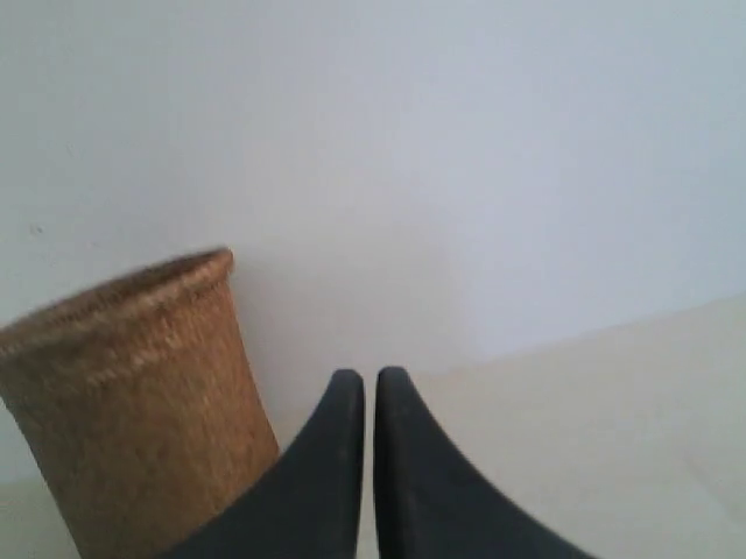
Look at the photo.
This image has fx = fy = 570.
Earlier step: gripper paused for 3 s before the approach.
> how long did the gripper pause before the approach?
It paused for 3 s.
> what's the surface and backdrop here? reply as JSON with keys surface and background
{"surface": "plain pale beige", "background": "plain pale wall"}
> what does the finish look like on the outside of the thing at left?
mottled, rust-like brown
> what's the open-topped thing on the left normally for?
holding or storing things
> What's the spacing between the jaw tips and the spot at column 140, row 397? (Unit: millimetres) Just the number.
422
